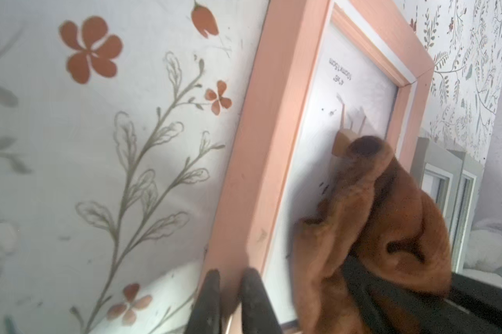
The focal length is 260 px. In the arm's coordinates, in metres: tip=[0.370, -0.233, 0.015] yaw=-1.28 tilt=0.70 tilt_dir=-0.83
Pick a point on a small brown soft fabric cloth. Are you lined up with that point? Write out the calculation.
Small brown soft fabric cloth: pixel (382, 219)
Where the gripper would land if it went straight down: (226, 270)
Error right in the picture ≈ 0.075 m
Error up in the picture ≈ 0.005 m
Picture right, in the arm's axes = (cos(yaw), sin(yaw)) = (cos(-1.28), sin(-1.28)) = (0.287, -0.958)
Picture up, in the arm's axes = (-sin(yaw), cos(yaw)) = (0.958, 0.287)
Move = error right × picture right + error up × picture up = 0.075 × (0.287, -0.958) + 0.005 × (0.958, 0.287) = (0.026, -0.070) m
Target = tip + move = (0.370, -0.233) + (0.026, -0.070) = (0.396, -0.303) m
Length of the move = √(0.026² + (-0.070)²) = 0.075 m
Lined up (within 0.02 m)? 0.075 ≥ 0.02, so no
